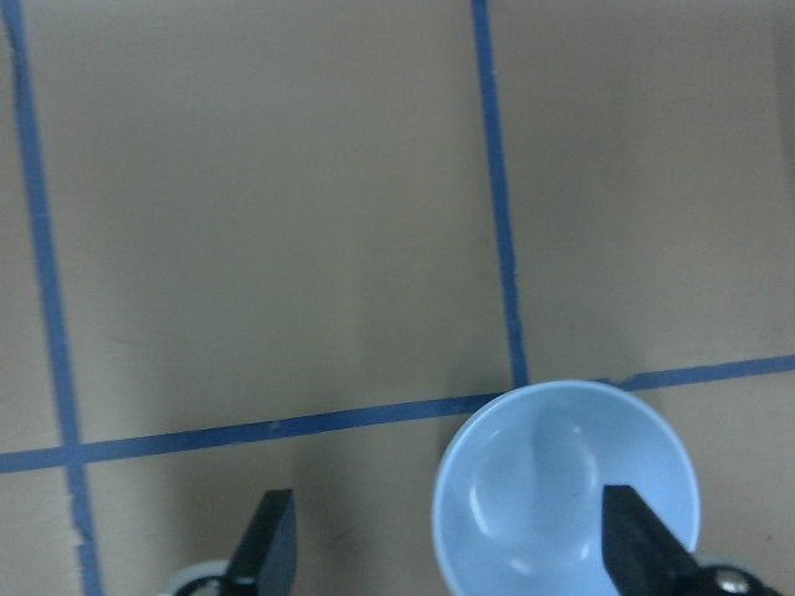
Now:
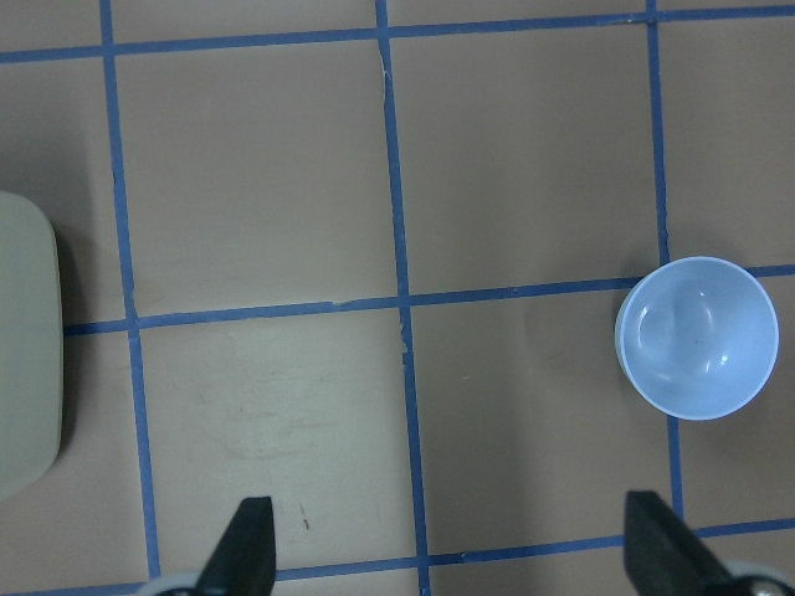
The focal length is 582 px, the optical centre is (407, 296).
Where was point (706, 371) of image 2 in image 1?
[585, 543]
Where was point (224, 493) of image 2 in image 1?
out of view
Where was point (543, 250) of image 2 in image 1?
[318, 359]
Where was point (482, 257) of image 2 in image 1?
[212, 375]
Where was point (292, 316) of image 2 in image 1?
out of view
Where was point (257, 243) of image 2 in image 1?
out of view
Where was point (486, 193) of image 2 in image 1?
[213, 266]
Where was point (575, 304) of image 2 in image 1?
[377, 445]
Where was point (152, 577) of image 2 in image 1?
out of view
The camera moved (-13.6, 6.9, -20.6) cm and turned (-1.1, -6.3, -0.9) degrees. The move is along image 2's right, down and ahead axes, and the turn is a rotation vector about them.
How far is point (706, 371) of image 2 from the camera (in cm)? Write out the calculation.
Same point in image 1: (585, 543)
Lens distortion: small
With the camera's turn undone = (585, 543) rotated by (1.1, 6.3, 0.9) degrees = (652, 543)
Disparity in y = 543 - 371 = 172 px
Pixels from centre = 543 - 296 = 247 px
Depth = (focal length * move down - pixels from centre * move ahead) / disparity = (582 * 6.9 - 247 * (-20.6)) / 172 = (4015.8 - (-5088.2)) / 172 = 9104 / 172 = 52.9 cm
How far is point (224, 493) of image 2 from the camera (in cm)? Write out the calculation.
Same point in image 1: out of view, so can't triangulate
Depth by eye ~ 53.1 cm
